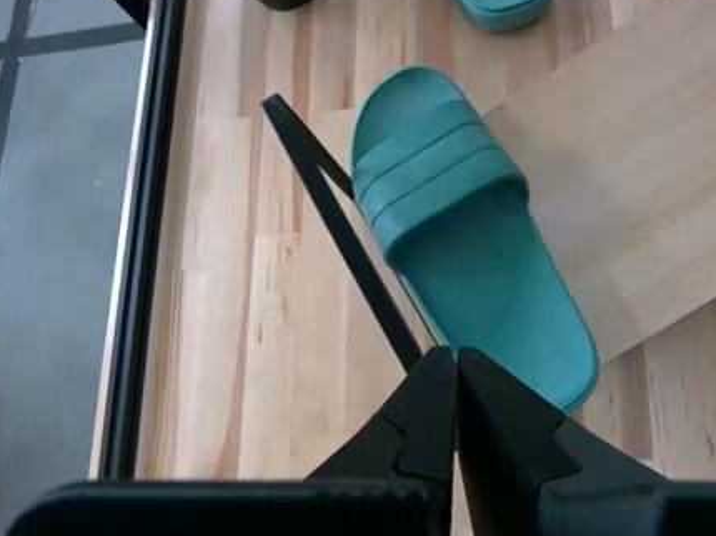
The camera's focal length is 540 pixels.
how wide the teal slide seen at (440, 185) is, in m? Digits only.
0.087
